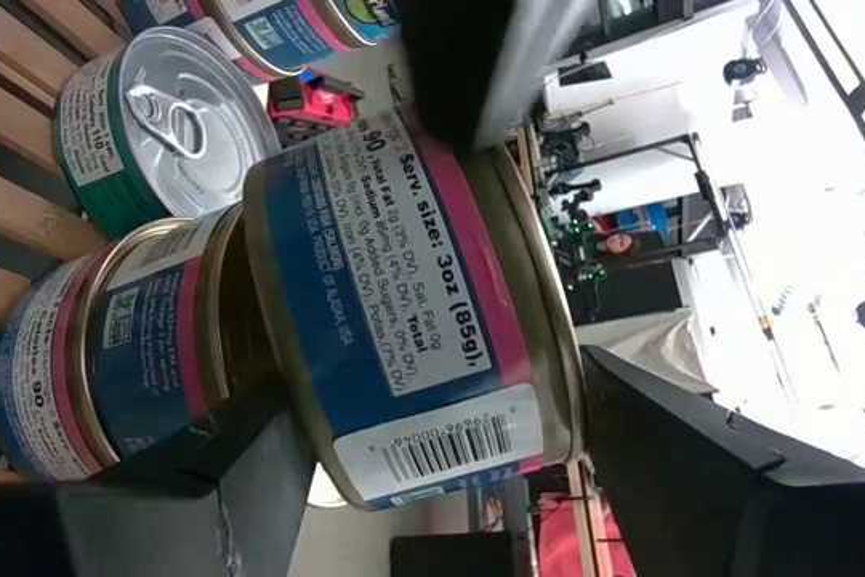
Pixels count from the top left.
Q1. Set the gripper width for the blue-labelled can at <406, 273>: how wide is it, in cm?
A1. Just about 5 cm.

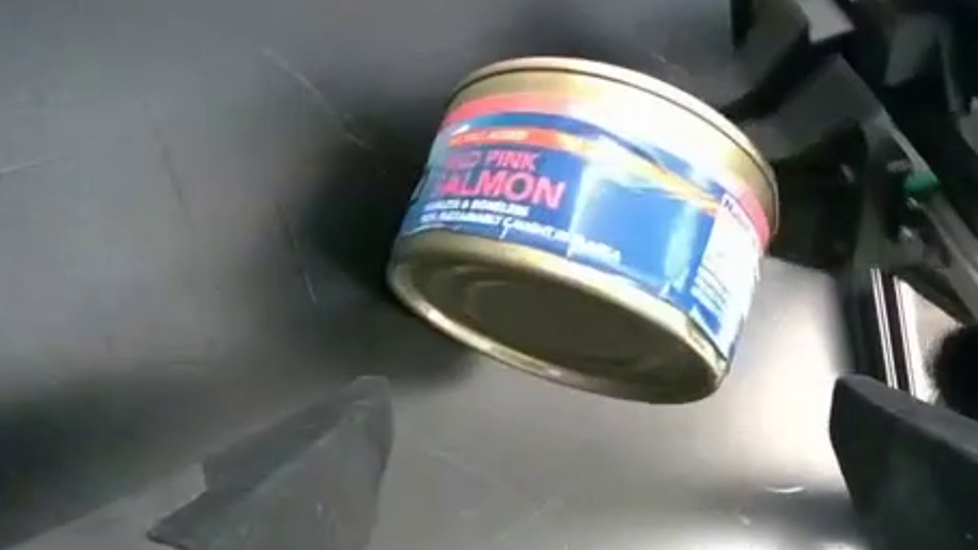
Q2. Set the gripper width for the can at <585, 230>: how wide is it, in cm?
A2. Just about 7 cm.

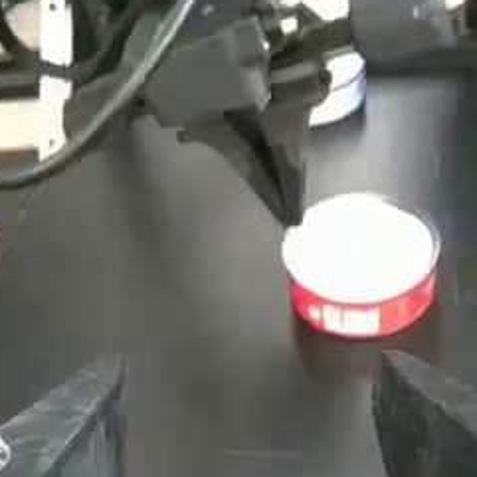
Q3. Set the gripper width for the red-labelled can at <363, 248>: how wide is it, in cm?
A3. Just about 8 cm.

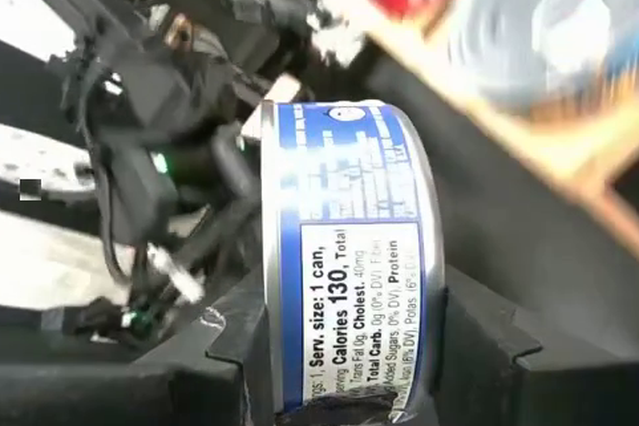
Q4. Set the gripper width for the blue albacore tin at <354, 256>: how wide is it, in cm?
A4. Just about 3 cm.

